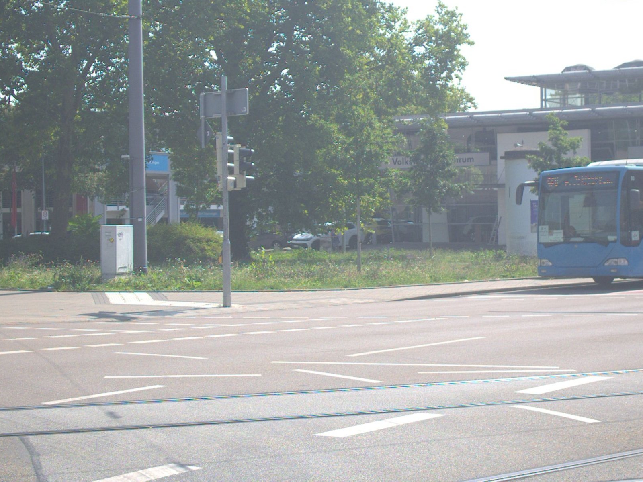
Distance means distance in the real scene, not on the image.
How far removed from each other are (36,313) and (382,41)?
28.4 metres

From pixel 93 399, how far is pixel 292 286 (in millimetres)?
19132

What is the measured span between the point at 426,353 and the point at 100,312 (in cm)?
1040

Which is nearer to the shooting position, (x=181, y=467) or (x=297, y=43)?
(x=181, y=467)

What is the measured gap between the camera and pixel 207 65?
156 ft

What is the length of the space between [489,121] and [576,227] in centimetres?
4621

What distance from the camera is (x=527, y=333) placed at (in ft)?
59.6

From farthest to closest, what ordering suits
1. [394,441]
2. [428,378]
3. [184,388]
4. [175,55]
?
[175,55], [428,378], [184,388], [394,441]

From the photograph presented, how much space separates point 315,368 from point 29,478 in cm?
616

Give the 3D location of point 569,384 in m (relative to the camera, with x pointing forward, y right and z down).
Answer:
(12.73, 2.29, 1.32)

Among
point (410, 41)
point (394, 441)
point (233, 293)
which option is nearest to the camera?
point (394, 441)

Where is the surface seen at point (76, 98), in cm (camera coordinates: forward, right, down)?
(4882, -871, -503)

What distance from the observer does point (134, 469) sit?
844 centimetres

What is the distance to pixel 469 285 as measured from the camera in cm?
3243

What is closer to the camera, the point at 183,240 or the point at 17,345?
the point at 17,345

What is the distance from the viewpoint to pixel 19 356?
15442 mm

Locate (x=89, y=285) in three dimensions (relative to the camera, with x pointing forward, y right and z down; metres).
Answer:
(30.31, -5.13, 0.99)

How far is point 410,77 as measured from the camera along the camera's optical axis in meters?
51.9

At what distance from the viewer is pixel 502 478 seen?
831cm

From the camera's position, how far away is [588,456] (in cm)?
892

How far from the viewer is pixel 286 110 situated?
47996mm

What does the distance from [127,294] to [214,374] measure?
14982 mm

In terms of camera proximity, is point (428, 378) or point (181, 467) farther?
point (428, 378)
